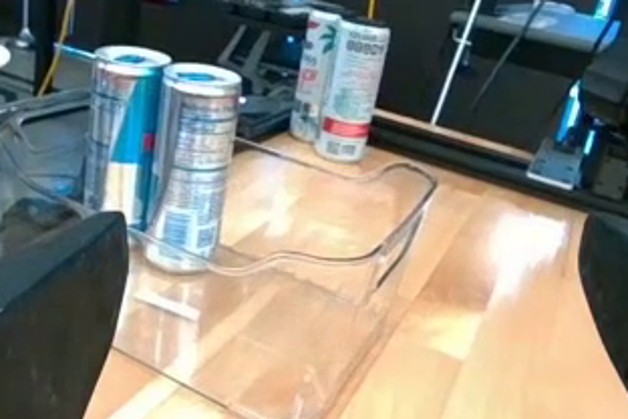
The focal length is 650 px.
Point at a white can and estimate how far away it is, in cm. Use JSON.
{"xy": [363, 35], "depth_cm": 68.3}
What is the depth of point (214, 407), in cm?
34.6
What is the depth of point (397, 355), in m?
0.416
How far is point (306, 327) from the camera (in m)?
0.425
